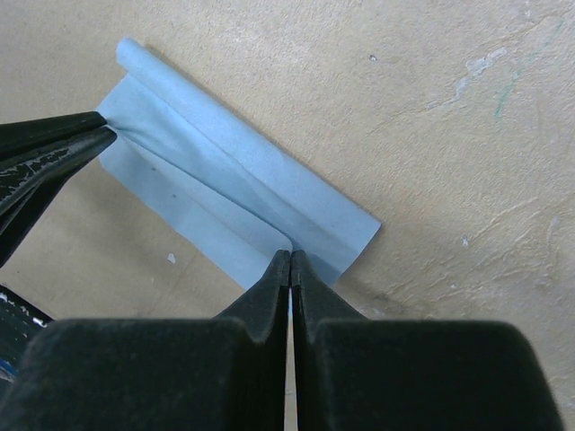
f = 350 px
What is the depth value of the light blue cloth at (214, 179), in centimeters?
Approximately 16.4 cm.
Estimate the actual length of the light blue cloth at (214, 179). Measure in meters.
Approximately 0.137 m.
